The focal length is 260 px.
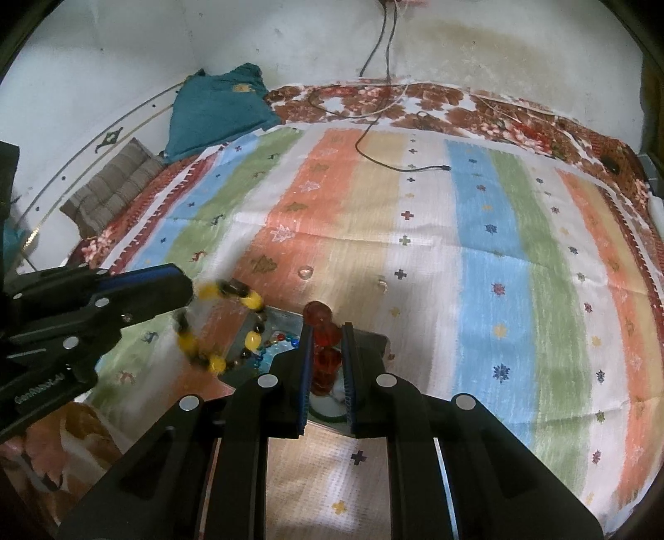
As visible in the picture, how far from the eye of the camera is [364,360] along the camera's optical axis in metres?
0.093

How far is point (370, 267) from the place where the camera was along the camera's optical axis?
13.39 inches

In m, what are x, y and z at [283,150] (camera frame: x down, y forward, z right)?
(-0.301, 0.578, -0.119)

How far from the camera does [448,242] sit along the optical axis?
0.341 m

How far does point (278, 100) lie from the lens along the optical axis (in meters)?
0.804

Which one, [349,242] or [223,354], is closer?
[223,354]

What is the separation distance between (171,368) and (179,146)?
2.432ft

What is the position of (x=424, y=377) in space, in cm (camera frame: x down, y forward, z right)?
(11.1, 23.9, 9.8)

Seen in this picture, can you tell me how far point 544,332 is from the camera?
238 millimetres

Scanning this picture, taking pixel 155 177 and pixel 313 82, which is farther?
pixel 313 82

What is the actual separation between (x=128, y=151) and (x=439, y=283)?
100.6 cm

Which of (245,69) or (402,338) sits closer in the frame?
(402,338)

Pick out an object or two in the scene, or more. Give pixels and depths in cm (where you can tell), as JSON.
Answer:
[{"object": "teal cloth", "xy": [219, 111], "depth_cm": 68.4}, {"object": "red bead bracelet", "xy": [321, 332]}, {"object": "grey striped cushion", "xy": [116, 187]}, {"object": "small metal jewelry box", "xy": [286, 332], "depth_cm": 27.5}]

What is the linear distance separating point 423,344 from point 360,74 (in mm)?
978

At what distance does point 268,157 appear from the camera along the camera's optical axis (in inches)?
22.36

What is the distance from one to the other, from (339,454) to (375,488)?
5.2cm

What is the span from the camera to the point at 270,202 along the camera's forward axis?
0.449 meters

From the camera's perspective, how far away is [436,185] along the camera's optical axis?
42.7 centimetres
